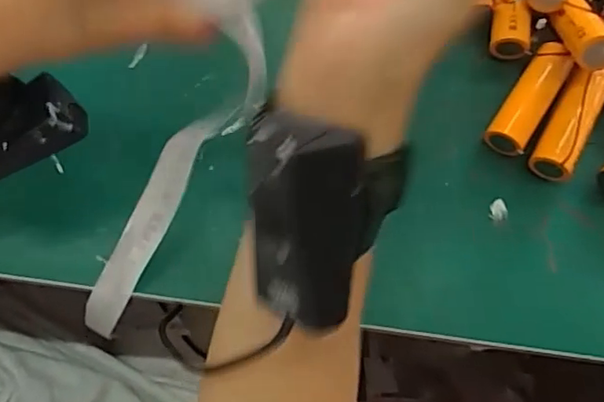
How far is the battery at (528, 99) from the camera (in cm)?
32.5
